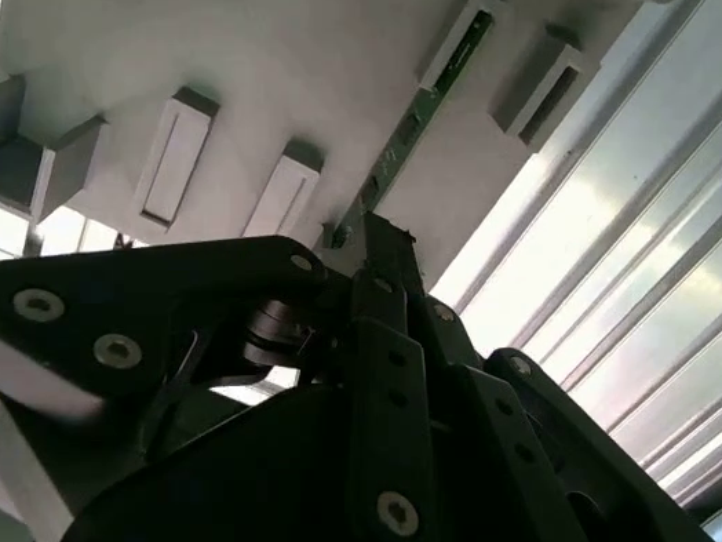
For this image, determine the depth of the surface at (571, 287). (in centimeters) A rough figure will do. 27cm
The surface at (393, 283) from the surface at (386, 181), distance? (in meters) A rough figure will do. 0.09m
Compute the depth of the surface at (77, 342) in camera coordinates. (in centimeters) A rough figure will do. 7cm
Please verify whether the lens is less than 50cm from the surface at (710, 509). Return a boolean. True
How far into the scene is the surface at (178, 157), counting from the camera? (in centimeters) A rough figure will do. 22cm
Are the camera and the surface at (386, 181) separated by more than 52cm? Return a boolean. False
